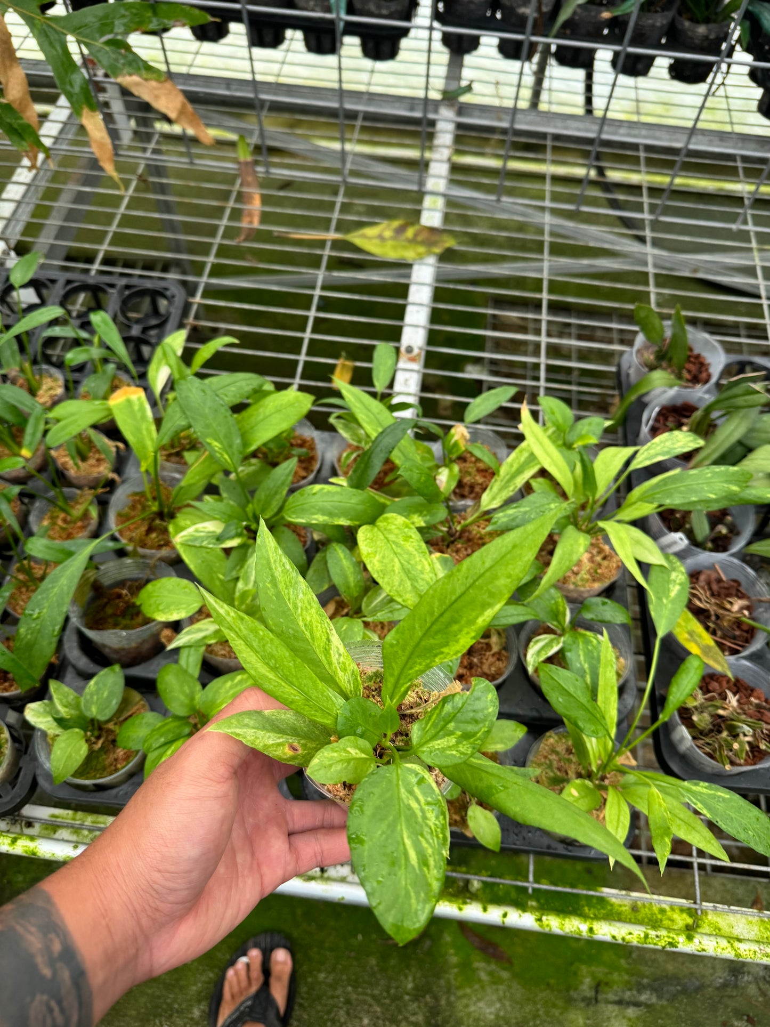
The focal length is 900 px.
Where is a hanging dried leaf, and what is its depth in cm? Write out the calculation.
Pixel: (248, 193)
Edges: (242, 136), (251, 239)
Size in pixels = √((251 − 242)² + (239 − 136)²) = 103 px
True size ≈ 10.7 cm
Distance = focal length × true size / size in pixels = 900 × 10.7 / 103 = 93.5 cm
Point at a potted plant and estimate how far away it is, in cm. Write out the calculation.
Pixel: (392, 720)
Edges: (263, 529), (442, 883)
Size in pixels = √((442 − 263)² + (883 − 529)²) = 397 px
True size ≈ 18.6 cm
Distance = focal length × true size / size in pixels = 900 × 18.6 / 397 = 42.2 cm
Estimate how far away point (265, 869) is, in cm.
55.6
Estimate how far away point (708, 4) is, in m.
0.956
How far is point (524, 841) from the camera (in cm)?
65.2
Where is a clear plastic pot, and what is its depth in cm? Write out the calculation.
Pixel: (374, 662)
Edges: (341, 804), (380, 642)
Size in pixels = √((380 − 341)² + (804 − 642)²) = 167 px
True size ≈ 9.9 cm
Distance = focal length × true size / size in pixels = 900 × 9.9 / 167 = 53.4 cm
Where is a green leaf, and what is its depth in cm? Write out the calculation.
Pixel: (458, 607)
Edges: (382, 695), (550, 515)
Size in pixels = √((550 − 382)² + (695 − 515)²) = 246 px
True size ≈ 11.0 cm
Distance = focal length × true size / size in pixels = 900 × 11.0 / 246 = 40.2 cm
